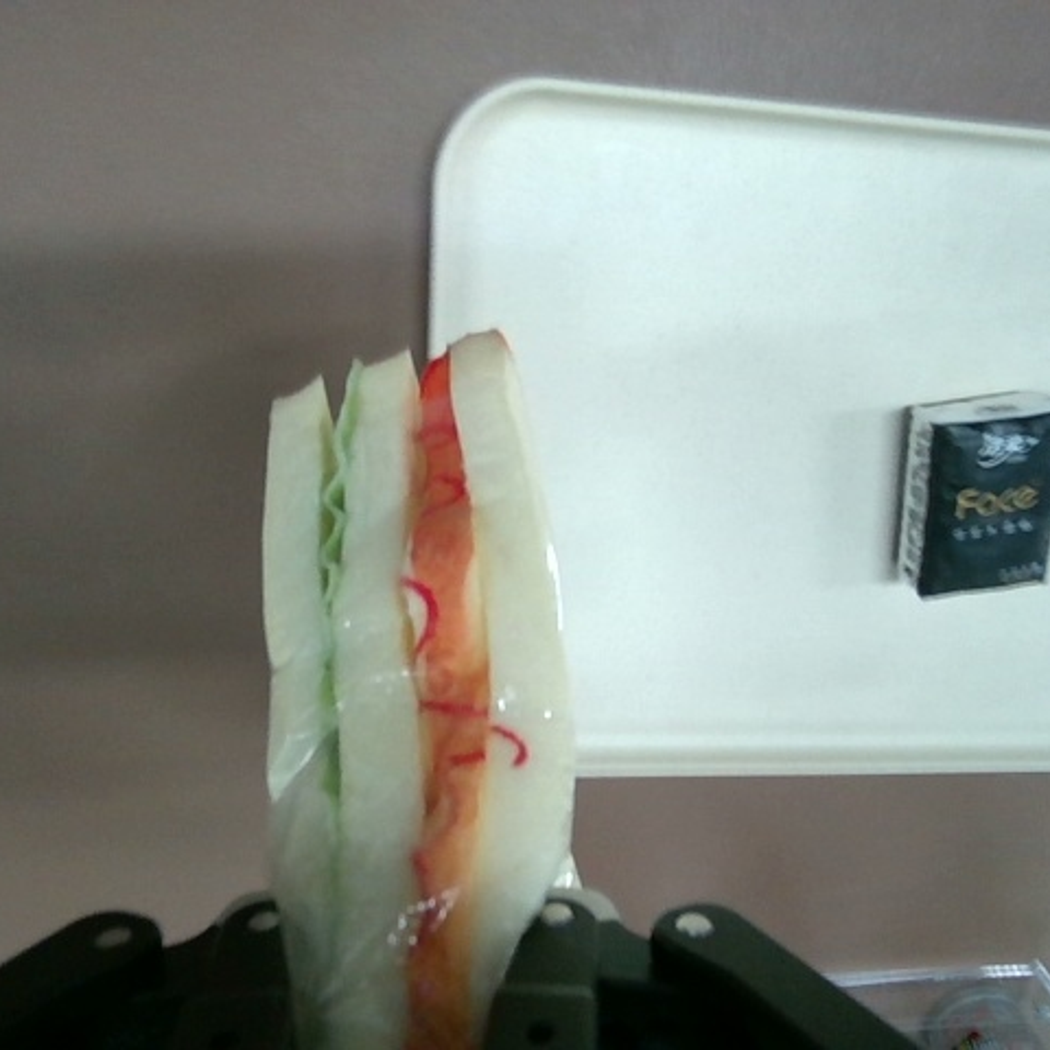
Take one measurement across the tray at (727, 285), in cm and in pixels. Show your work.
Physical span ≈ 27.8 cm
Edges: (834, 110), (834, 771)
Apparent span = 771 - 110 = 661 px
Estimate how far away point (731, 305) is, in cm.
30.9
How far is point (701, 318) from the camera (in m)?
0.309
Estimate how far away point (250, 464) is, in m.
0.312
